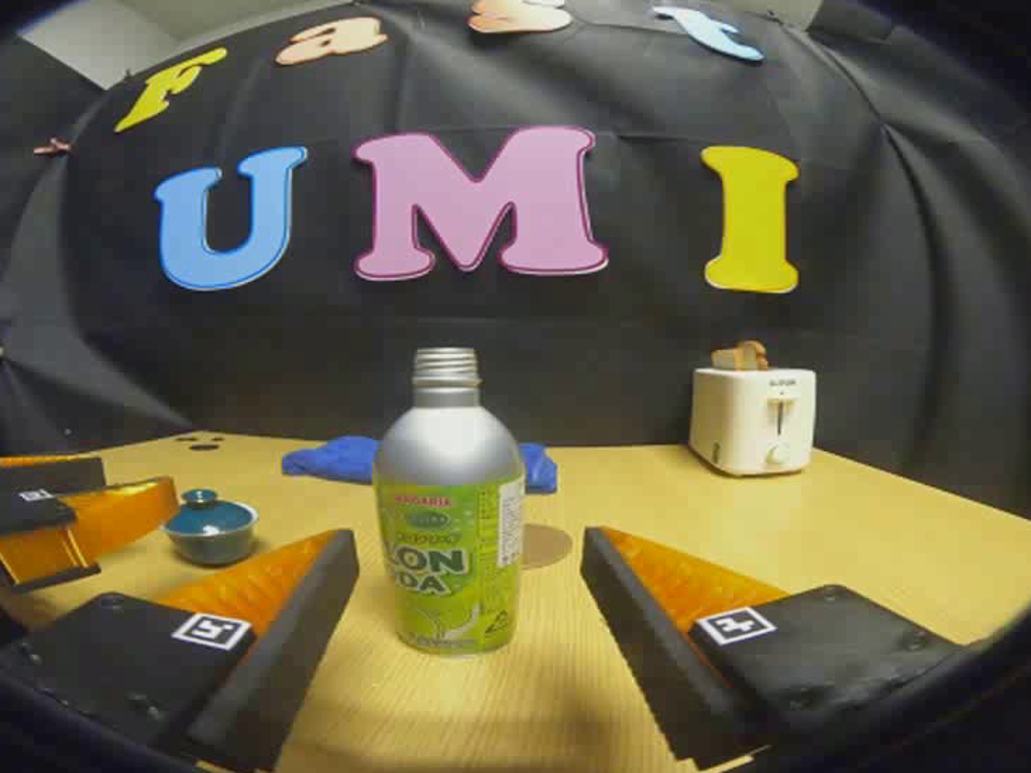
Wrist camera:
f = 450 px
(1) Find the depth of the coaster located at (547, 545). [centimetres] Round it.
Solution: 35 cm.
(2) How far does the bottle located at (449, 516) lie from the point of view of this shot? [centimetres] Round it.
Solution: 17 cm.
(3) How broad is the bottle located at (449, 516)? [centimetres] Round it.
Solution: 6 cm.
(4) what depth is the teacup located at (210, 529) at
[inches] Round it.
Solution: 11 in.
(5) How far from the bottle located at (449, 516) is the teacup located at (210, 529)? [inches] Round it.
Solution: 9 in.
